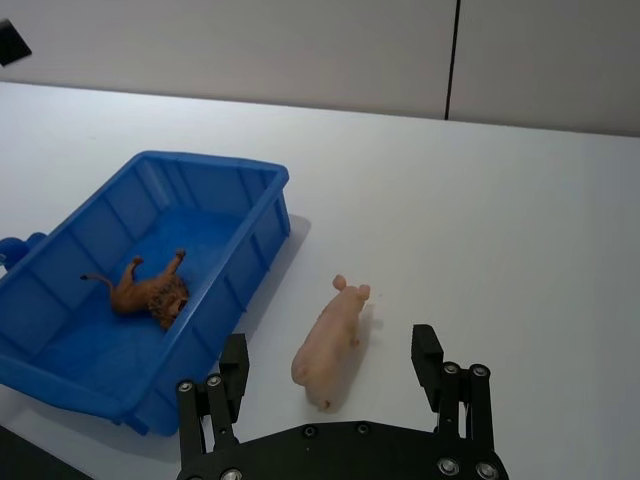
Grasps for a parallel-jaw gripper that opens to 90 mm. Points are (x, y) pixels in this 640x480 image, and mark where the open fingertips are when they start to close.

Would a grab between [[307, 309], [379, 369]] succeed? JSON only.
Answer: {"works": true}

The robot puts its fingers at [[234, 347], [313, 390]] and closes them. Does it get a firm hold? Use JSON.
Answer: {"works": false, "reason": "finger_hits_object"}

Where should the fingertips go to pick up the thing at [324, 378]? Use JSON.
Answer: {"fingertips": [[288, 336], [382, 363]]}

